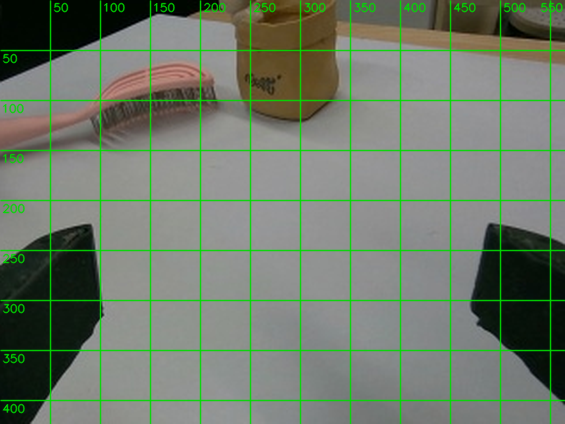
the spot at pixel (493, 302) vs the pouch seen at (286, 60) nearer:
the spot at pixel (493, 302)
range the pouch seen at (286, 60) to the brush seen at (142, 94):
140 millimeters
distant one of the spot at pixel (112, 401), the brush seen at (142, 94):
the brush seen at (142, 94)
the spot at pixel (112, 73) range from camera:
463 millimeters
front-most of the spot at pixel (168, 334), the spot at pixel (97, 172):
the spot at pixel (168, 334)
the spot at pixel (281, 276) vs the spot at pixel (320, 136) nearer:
the spot at pixel (281, 276)
